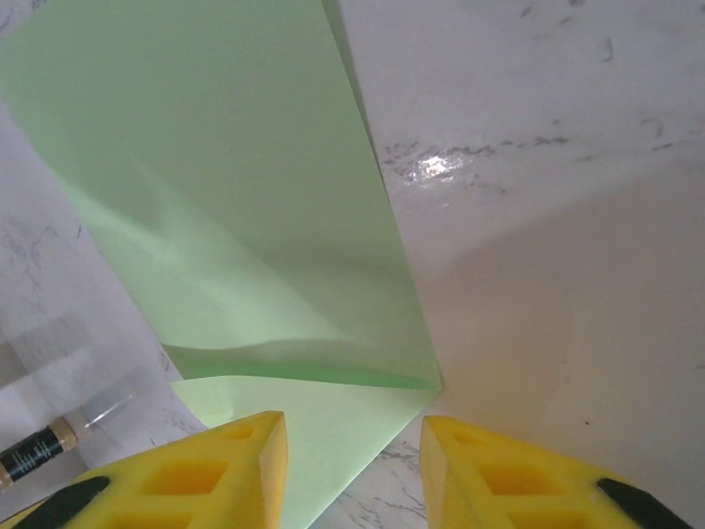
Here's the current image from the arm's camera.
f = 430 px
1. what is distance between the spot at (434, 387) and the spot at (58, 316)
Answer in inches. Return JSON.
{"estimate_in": 11.7}
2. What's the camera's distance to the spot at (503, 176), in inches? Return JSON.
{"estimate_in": 2.6}
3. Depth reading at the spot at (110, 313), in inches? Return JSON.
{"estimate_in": 8.7}
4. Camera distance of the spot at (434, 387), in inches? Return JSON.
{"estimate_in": 3.8}
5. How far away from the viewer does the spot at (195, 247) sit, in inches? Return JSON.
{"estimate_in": 5.5}
